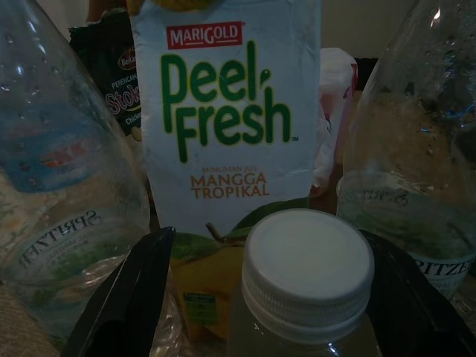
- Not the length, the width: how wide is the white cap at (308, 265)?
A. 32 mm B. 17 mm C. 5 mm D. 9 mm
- A
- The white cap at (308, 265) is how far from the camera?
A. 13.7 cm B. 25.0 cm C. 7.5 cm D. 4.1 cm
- C
